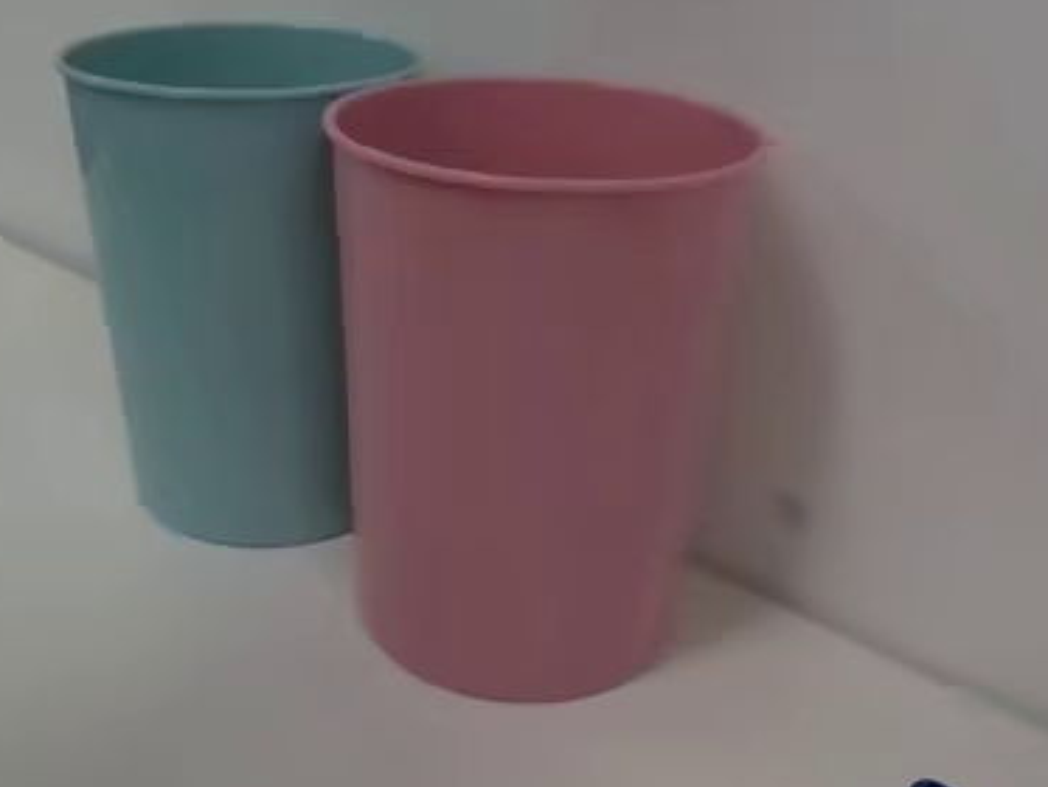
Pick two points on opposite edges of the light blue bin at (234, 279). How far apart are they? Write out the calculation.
Physical size ≈ 26.1 cm
Edge pixels: (172, 530), (244, 23)
Size in the image = √((244 - 172)² + (530 - 23)²) = 512 px
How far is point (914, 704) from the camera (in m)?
0.474
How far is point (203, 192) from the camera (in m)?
0.452
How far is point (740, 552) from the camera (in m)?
0.540
